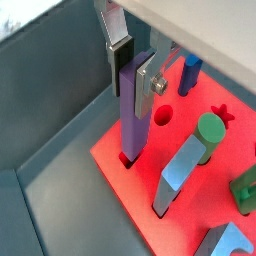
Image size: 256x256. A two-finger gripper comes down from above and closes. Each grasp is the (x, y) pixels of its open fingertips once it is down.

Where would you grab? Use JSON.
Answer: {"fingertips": [[161, 158], [193, 197]]}

